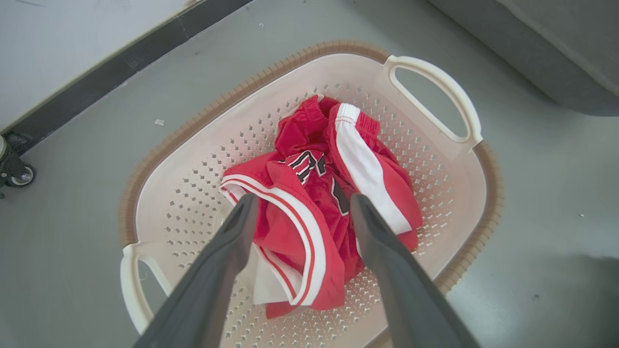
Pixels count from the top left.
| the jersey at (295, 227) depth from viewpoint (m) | 0.204 |
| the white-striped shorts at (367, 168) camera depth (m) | 0.213 |
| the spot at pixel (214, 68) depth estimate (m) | 0.406 |
